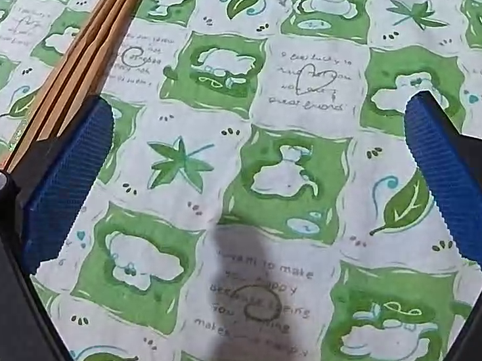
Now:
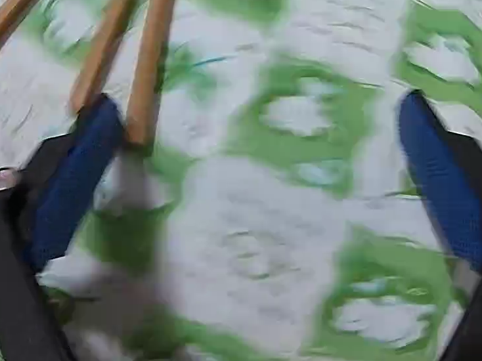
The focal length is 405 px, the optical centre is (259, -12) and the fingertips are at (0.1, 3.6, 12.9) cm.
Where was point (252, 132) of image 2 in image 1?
[244, 201]
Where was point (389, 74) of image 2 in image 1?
[359, 125]
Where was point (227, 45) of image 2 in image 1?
[214, 133]
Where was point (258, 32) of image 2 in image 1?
[238, 115]
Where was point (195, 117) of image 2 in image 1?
[196, 197]
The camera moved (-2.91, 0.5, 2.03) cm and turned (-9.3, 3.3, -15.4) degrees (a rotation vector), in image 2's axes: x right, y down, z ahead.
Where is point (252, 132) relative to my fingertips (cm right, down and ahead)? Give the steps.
Same point in image 1: (244, 201)
Lens distortion: too large to triangulate
Depth ≈ 12.4 cm
Right of the camera ≈ -0.2 cm
Down from the camera ≈ 4.6 cm
From the fingertips = (right, down, depth) − fingertips = (-0.2, 4.6, 12.4) − (0.1, 3.6, 12.9) = (-0.3, 1.0, -0.5) cm
Between the fingers? yes
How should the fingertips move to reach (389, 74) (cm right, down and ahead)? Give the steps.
Same point in image 1: (359, 125)
Lens distortion: large, but it mostly cancels out here
Without the rotation = (359, 125) rotated by (9.3, -3.3, 15.4) degrees = (302, 72)
Disparity in x = 302 − 389 = -87 px
Pixels from centre = 302 − 259 = 43 px
Depth = (focal length × move right − pixels from centre × move ahead) ÷ disparity = (405 × (-2.91) − 43 × 2.03) ÷ (-87) = (-1178.55 − 87.29) ÷ (-87) = -1265.84 ÷ (-87) = 14.5 cm
Right of the camera ≈ 4.9 cm
Down from the camera ≈ 3.3 cm
From the fingertips = (right, down, depth) − fingertips = (4.9, 3.3, 14.5) − (0.1, 3.6, 12.9) = (4.8, -0.3, 1.6) cm
Between the fingers? no
